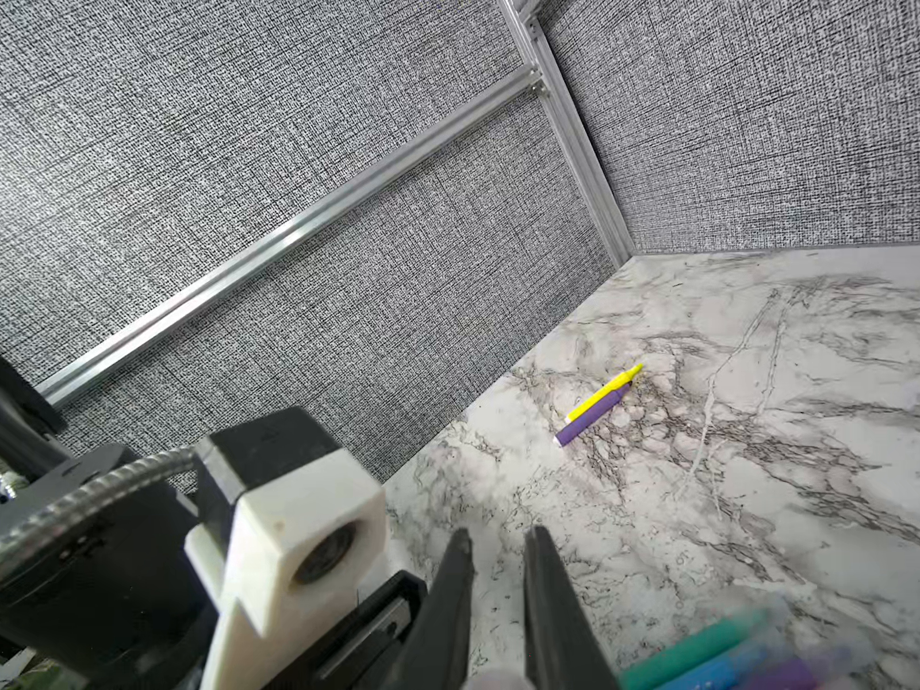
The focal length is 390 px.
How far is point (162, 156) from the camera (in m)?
0.533
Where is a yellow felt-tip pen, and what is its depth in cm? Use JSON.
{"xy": [628, 375], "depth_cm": 49.9}
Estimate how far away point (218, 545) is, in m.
0.102
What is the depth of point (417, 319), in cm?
70.6
